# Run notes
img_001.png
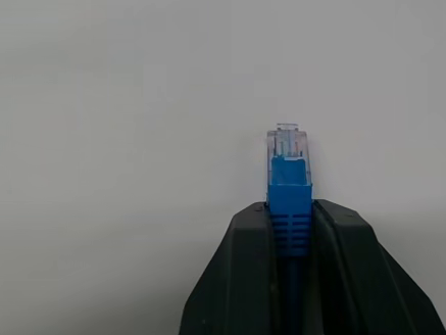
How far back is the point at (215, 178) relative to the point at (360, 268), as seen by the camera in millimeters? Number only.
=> 43
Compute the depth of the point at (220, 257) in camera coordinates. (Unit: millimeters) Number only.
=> 73
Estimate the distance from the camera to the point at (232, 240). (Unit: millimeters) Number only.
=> 74
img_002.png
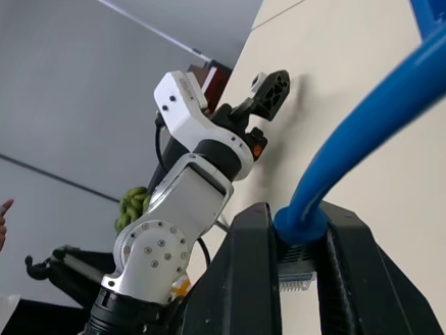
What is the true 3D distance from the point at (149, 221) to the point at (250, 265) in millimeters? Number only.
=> 254
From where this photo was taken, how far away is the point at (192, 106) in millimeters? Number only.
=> 385
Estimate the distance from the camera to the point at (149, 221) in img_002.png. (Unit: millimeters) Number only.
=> 312
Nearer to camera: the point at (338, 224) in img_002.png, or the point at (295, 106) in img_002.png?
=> point at (338, 224) in img_002.png
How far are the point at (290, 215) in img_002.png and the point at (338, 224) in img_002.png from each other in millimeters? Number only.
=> 11
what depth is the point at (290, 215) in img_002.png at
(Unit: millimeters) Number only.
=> 75
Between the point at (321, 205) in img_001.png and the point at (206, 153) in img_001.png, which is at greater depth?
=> point at (206, 153) in img_001.png
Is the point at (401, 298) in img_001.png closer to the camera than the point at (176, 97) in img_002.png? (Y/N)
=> Y
